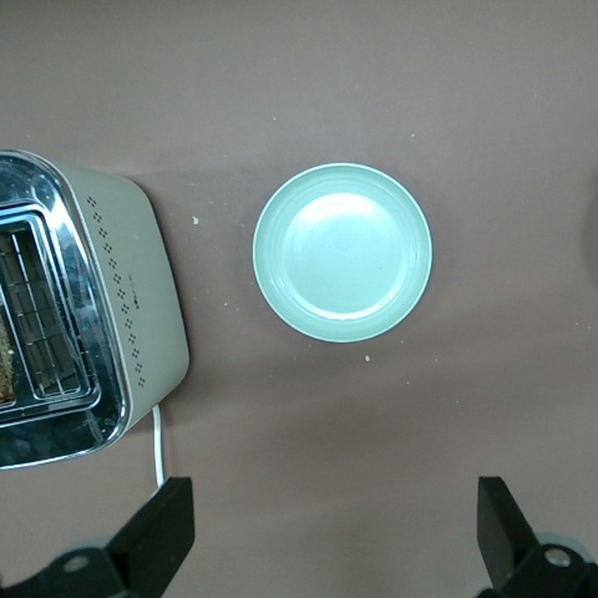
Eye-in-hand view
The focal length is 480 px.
> Before I do anything, I need to know how wide the plate seen at (343, 249) is. No need to be exact. Don't use digits.
twenty centimetres
